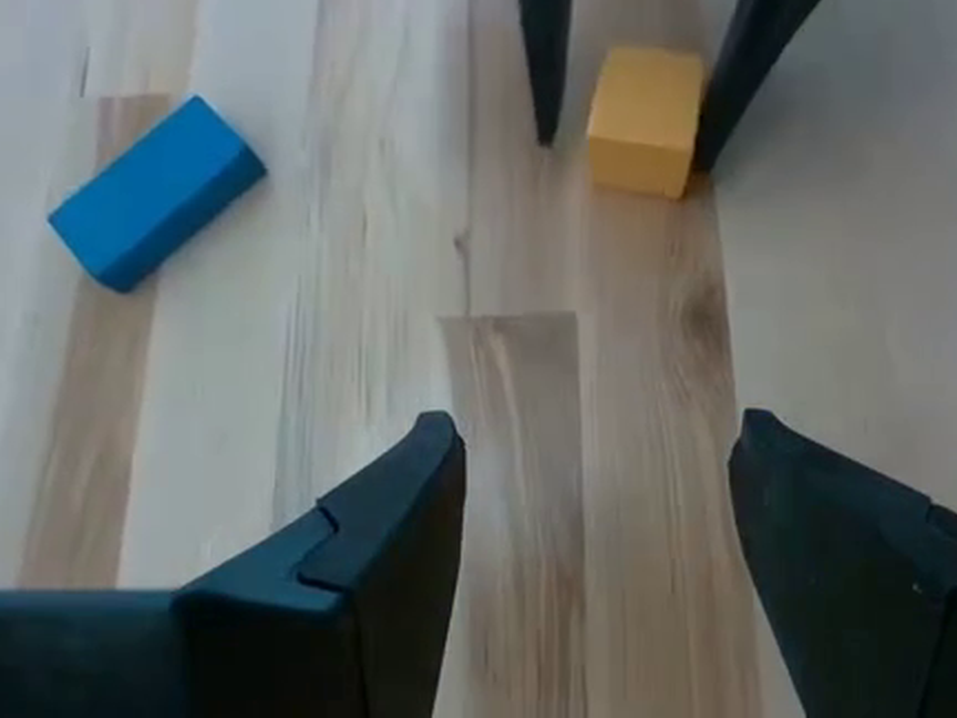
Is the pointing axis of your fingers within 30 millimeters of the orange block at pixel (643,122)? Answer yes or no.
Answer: no
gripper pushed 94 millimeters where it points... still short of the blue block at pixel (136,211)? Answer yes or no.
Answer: yes
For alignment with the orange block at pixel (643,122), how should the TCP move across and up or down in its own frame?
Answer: The gripper should go 21 millimeters right and 41 millimeters up.
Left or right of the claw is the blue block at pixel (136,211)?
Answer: Left, no doubt.
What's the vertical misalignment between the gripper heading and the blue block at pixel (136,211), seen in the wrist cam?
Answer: Move 14 millimeters up.
